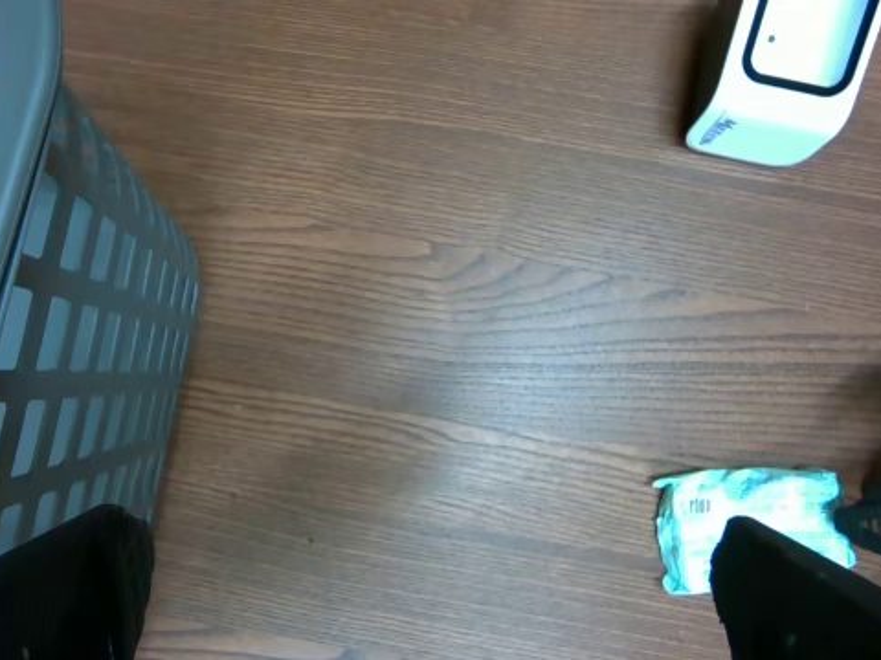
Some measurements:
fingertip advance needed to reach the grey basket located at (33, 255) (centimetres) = 10
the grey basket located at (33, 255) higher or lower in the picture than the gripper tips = higher
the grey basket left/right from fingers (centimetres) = 12 left
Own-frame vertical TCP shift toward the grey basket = up
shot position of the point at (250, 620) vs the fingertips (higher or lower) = lower
